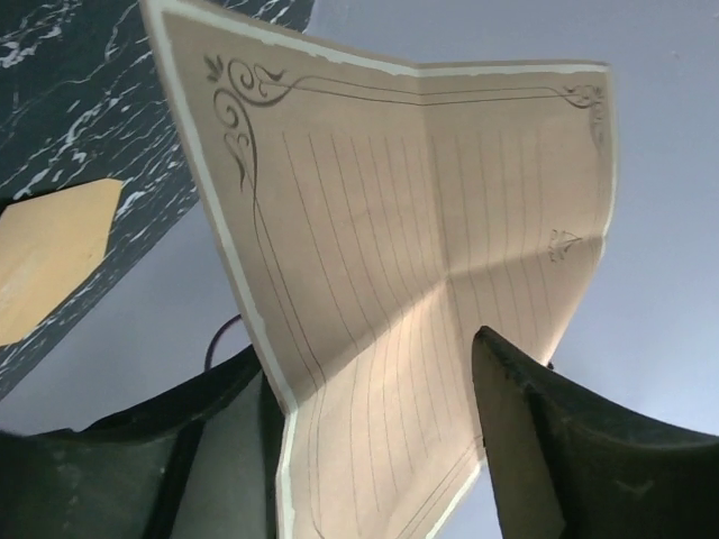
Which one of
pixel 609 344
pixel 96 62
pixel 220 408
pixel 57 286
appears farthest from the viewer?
pixel 609 344

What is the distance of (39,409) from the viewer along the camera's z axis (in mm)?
708

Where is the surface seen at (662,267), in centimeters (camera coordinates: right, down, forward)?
(37.5, -0.2, 57.3)

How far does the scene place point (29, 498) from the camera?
0.042 metres

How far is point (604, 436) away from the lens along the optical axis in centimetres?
6.4

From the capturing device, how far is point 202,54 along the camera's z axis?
9.6cm

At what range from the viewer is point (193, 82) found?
95mm

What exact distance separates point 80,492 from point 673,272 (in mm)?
662

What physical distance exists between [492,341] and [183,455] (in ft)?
0.269

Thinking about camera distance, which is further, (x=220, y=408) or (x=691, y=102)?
(x=691, y=102)

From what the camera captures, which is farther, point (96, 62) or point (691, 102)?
point (691, 102)

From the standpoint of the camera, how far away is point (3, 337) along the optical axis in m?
0.495

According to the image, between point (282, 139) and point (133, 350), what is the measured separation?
732mm

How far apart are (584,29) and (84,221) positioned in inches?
18.55

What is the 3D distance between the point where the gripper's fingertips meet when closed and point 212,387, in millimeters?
65

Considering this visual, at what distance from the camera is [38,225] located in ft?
1.270

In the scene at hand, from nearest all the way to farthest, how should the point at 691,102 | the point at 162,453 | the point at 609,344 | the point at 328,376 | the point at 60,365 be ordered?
the point at 162,453 < the point at 328,376 < the point at 691,102 < the point at 60,365 < the point at 609,344

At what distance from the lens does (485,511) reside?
83.3cm

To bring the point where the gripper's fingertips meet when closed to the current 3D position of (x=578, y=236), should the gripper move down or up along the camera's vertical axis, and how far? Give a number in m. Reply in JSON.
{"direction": "up", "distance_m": 0.036}

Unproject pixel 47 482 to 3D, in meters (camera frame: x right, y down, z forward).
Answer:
(-0.027, 0.019, 0.044)

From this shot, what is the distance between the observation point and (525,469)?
82mm

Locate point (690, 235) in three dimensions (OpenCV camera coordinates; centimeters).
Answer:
(36.3, -3.8, 50.5)

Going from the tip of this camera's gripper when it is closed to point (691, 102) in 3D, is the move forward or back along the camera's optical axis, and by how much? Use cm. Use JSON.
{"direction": "forward", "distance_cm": 24.4}

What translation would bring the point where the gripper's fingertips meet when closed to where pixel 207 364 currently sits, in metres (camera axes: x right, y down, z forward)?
(-0.248, 0.132, 0.638)

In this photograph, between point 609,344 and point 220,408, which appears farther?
point 609,344

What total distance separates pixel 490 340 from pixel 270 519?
6.6cm

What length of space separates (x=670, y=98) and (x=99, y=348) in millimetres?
783
